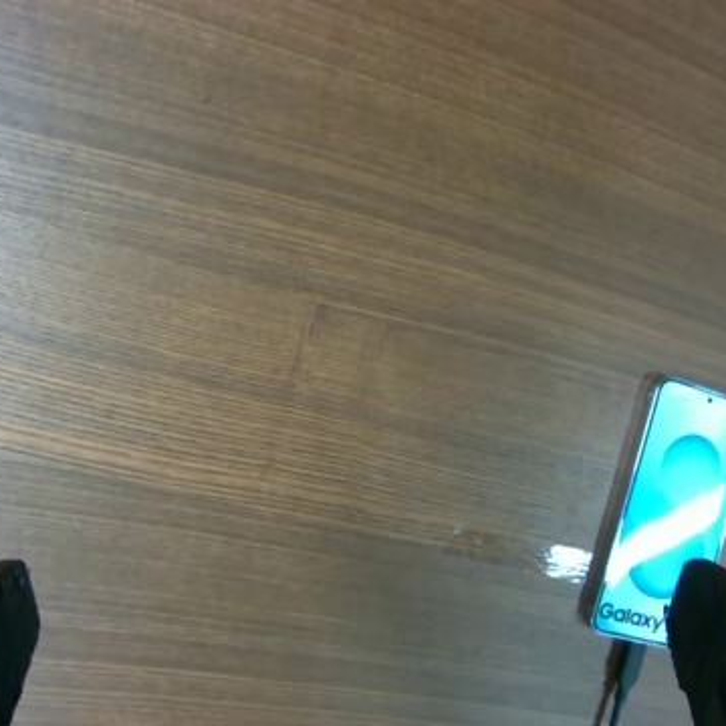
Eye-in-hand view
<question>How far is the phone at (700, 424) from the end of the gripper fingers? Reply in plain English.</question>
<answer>The distance from the fingertips to the phone at (700, 424) is 13.1 in.</answer>
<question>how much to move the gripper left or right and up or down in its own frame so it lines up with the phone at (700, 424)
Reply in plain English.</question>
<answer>The in-plane displacement from the gripper axis to the phone at (700, 424) amounts to 7.6 in right and 4.7 in down.</answer>
